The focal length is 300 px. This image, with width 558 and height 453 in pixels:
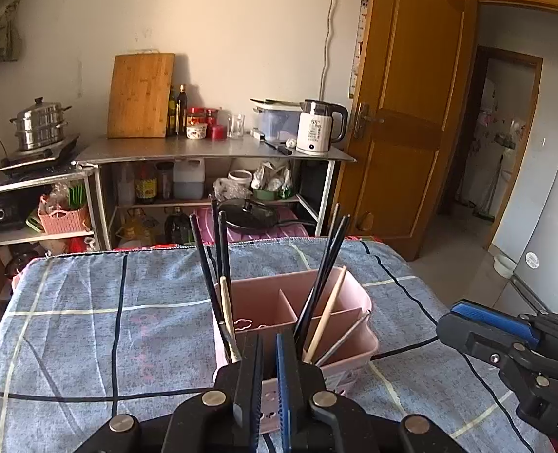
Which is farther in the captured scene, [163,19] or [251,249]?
[163,19]

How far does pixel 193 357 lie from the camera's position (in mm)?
339

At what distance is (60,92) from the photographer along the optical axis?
1123 millimetres

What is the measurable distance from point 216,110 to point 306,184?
2.078ft

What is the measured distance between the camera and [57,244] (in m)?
1.23

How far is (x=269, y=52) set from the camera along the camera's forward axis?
1411 mm

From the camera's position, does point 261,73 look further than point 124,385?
Yes

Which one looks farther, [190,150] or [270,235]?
[270,235]

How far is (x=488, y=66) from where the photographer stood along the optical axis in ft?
7.67

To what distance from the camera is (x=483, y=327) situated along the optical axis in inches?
4.74

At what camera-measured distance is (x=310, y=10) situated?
1341 millimetres

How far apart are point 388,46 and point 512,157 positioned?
3029 millimetres

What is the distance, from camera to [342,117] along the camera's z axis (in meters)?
1.24

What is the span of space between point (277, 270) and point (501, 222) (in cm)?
278.0

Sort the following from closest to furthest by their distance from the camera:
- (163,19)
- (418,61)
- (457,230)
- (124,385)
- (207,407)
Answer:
(207,407), (124,385), (163,19), (418,61), (457,230)

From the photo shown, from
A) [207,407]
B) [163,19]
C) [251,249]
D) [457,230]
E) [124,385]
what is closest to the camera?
[207,407]

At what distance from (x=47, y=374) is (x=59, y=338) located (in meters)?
0.07

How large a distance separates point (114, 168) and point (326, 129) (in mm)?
991

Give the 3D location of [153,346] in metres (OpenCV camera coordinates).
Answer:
(-0.162, 0.151, 0.340)

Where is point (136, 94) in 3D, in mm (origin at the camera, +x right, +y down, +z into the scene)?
(-682, -665, 1250)

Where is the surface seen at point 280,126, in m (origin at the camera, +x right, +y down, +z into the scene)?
(0.008, -0.490, 1.409)

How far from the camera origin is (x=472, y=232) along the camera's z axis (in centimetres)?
281.3

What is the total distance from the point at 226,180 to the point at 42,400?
4.556 feet
